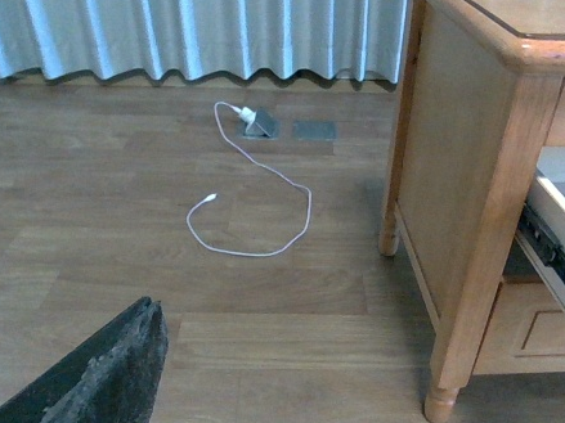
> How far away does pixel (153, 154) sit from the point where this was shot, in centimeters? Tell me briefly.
The camera sees pixel (153, 154) at a depth of 134.6 centimeters.
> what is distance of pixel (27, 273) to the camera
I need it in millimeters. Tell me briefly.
Relative to the camera, pixel (27, 273) sits at a depth of 957 millimeters.
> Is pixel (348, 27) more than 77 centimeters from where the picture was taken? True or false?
true
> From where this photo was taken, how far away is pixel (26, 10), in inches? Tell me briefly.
The distance from the camera to pixel (26, 10) is 64.7 inches.
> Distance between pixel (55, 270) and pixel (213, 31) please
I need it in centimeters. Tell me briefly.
Taking depth into account, pixel (55, 270) and pixel (213, 31) are 102.9 centimeters apart.
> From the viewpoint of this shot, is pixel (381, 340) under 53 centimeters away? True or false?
false
